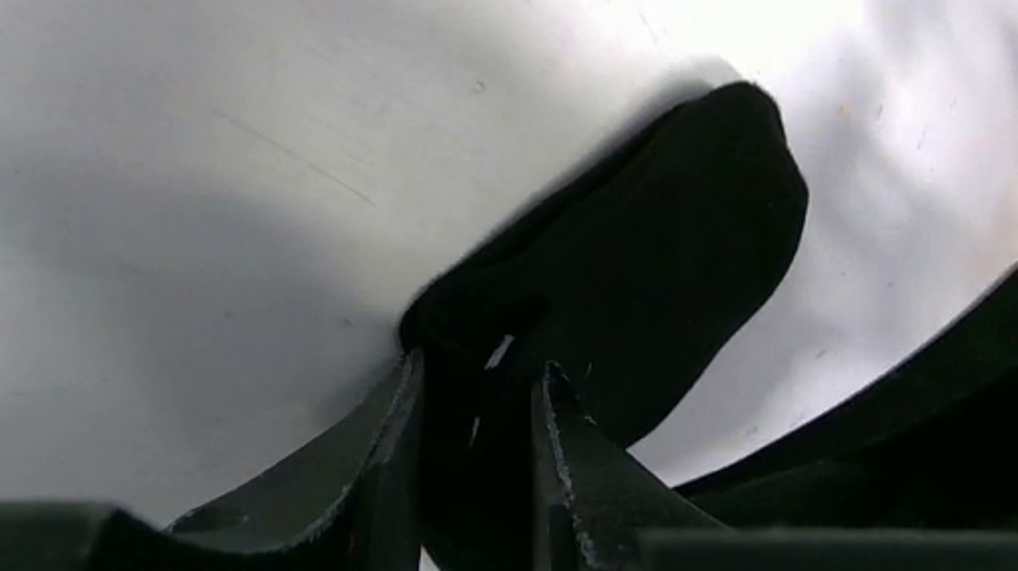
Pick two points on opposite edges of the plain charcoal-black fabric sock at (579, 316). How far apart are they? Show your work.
Physical size ≈ 12.1 cm
Endpoints: (428, 550), (731, 84)
Apparent size = √((731 - 428)² + (550 - 84)²) = 556 px
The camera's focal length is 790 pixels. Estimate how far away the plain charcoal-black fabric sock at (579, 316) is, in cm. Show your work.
Depth = focal length × physical size / apparent size = 790 × 12.1 / 556 = 17.2 cm
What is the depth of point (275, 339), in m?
0.13
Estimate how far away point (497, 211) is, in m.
0.15
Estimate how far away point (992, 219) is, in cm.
32.7
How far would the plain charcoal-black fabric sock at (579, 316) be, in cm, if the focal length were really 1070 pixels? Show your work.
Depth = focal length × physical size / apparent size = 1070 × 12.1 / 556 = 23.3 cm
